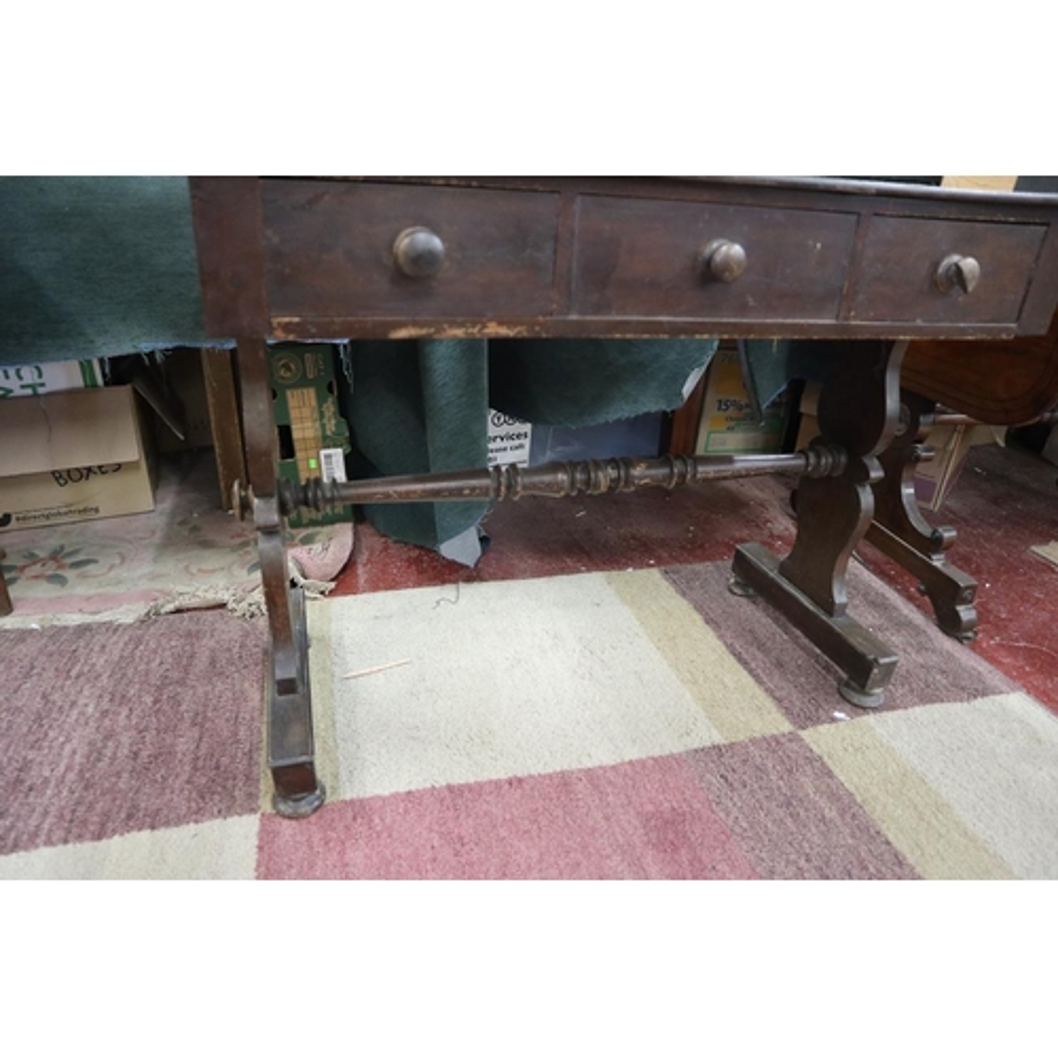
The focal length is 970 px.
The cardboard box at (309, 422) nearer to the lens than the wooden furniture leg at (278, 602)?
Answer:
No.
So how far away from us is the drawer at (415, 267) in this picture? No need to be exact. Answer in a sentence.
Answer:
From where the picture was taken, the drawer at (415, 267) is about 1.0 m away.
Quick one: the table foot at (822, 627) or point (269, 838), which is farther out from the camera? Answer in a sentence.
Answer:
For point (269, 838) versus the table foot at (822, 627), the deeper object is the table foot at (822, 627).
Is it point (39, 453) or point (62, 339) that's farther from the camera? Answer in a sentence.
Answer:
As for point (39, 453) and point (62, 339), the farther away is point (39, 453).
What's the distance to point (43, 257) from the camera position? No need to be exact. Answer in a sentence.
Answer:
From where the picture was taken, point (43, 257) is about 1.3 m away.
What's the as-the-crow-flies distance from the wooden furniture leg at (278, 602) to the table foot at (822, 627)? No need to be exact. Answer in a sentence.
Answer:
A string stretched from the wooden furniture leg at (278, 602) to the table foot at (822, 627) would measure 0.8 m.
